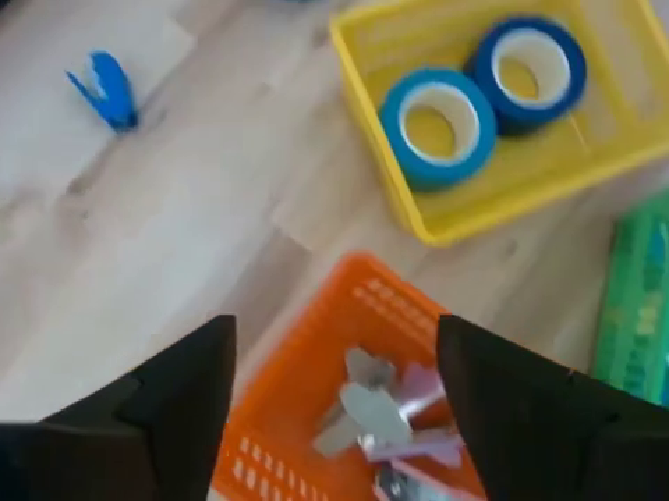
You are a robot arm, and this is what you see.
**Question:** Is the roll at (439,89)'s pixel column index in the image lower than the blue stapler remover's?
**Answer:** no

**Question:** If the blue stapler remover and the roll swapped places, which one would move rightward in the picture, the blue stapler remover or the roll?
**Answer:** the blue stapler remover

